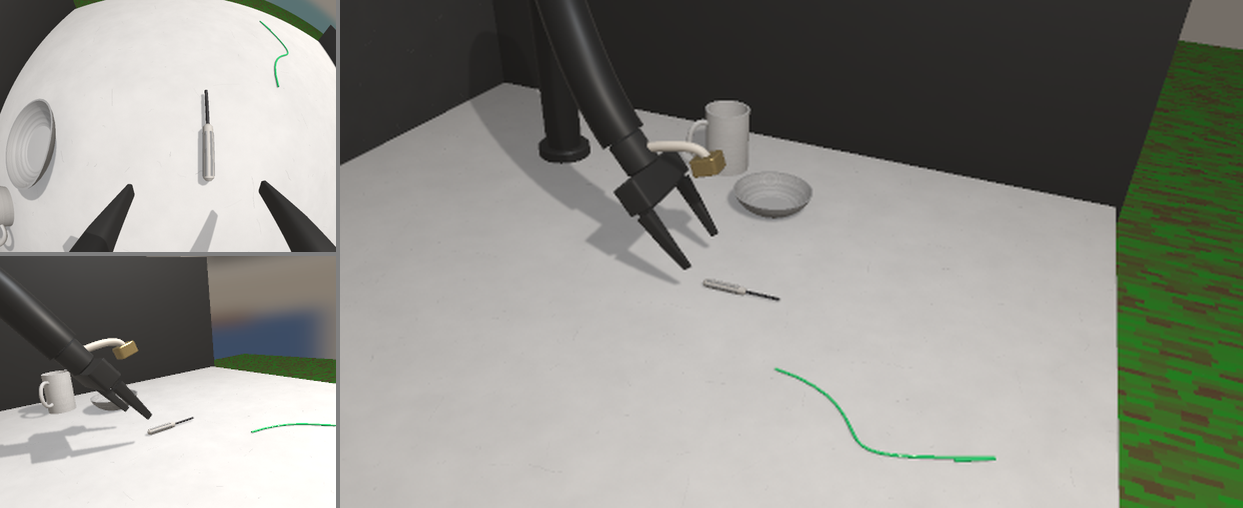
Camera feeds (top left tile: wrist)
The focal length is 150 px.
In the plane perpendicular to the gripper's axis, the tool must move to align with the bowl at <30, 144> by 10.1in to the left and 0.7in up.
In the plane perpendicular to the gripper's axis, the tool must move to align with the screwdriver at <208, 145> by 0.6in to the right and 0.6in up.
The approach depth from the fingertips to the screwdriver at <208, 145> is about 2.2in.
